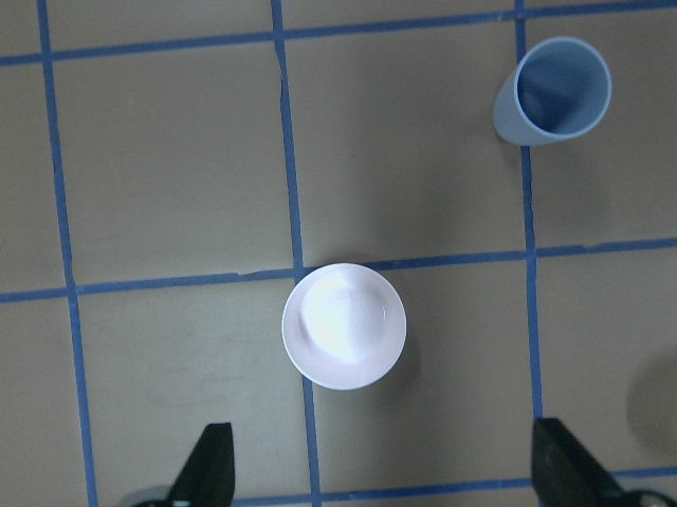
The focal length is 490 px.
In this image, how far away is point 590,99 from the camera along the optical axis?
1.358ft

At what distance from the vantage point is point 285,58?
497 millimetres

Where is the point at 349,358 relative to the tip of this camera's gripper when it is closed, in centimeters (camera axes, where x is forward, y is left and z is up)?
(35.0, 0.4, -5.0)

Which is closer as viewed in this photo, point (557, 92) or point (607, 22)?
point (557, 92)

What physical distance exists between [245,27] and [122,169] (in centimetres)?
19.2

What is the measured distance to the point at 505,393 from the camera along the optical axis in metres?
0.513

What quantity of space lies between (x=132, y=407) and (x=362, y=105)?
15.67 inches

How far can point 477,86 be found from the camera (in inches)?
19.54

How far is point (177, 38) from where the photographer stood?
0.498m

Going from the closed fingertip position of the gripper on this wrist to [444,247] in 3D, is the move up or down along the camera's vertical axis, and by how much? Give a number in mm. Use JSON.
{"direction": "up", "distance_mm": 65}

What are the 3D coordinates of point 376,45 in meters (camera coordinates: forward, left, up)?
(0.495, -0.035, 0.212)

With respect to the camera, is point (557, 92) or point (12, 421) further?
point (12, 421)

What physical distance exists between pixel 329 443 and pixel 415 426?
0.092 meters

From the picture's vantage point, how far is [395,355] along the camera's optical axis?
0.470 m

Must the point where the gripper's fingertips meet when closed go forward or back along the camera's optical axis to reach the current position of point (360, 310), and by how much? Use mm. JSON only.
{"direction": "forward", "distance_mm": 348}

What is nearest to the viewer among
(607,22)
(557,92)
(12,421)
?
(557,92)

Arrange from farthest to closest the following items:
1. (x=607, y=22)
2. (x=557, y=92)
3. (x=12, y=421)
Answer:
(x=12, y=421), (x=607, y=22), (x=557, y=92)

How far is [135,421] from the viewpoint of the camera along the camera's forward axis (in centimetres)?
52.2

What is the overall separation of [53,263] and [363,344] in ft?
1.101

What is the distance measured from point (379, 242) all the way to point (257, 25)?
25.2 cm

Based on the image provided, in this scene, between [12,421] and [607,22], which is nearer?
[607,22]

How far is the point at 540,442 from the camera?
140 millimetres

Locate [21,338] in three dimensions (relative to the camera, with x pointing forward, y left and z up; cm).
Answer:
(51.9, 33.9, -8.8)

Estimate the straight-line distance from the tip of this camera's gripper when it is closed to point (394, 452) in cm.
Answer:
39.1

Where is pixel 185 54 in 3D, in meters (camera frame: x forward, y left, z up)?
(0.498, 0.158, 0.205)

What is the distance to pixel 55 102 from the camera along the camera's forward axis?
0.504 meters

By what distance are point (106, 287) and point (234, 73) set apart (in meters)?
0.259
